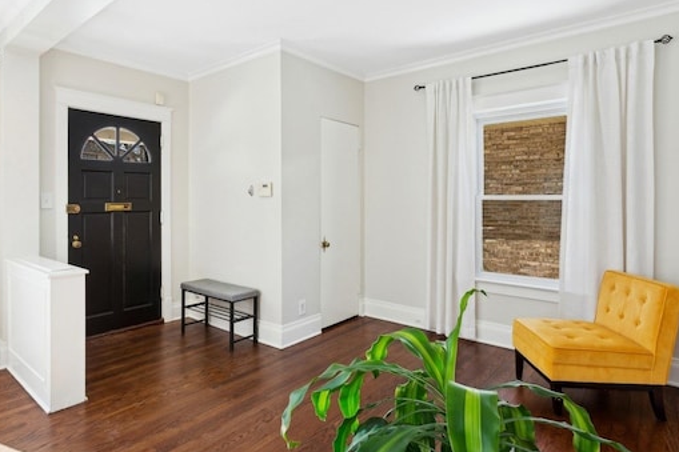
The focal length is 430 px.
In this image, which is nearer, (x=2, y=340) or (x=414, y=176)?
(x=2, y=340)

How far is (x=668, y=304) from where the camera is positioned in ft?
8.93

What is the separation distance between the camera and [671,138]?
3234 mm

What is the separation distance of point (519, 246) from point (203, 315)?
3.20 metres

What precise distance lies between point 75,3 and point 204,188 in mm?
2267

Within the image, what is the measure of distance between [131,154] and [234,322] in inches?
77.8

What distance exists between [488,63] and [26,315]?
4278mm

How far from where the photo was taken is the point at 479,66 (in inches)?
159

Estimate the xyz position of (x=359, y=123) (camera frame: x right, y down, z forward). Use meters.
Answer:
(0.21, -1.14, 4.75)

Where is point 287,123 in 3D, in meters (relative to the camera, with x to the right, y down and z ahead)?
(-0.47, -0.93, 3.83)

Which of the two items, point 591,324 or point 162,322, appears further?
point 162,322

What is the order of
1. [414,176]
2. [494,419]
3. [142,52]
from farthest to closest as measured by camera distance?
1. [414,176]
2. [142,52]
3. [494,419]

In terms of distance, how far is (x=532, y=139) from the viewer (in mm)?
3946

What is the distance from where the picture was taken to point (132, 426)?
2.48 m

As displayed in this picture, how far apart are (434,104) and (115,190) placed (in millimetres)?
3194

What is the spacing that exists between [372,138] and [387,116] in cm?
28

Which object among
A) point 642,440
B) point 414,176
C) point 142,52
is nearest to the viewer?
point 642,440

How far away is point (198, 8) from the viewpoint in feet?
9.74

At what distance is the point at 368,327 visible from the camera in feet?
14.9

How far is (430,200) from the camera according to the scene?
424cm

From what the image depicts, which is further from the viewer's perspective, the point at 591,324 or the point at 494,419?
the point at 591,324

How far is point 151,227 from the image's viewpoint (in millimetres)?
4329

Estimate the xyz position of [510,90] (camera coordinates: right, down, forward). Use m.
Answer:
(1.50, -1.21, 3.89)
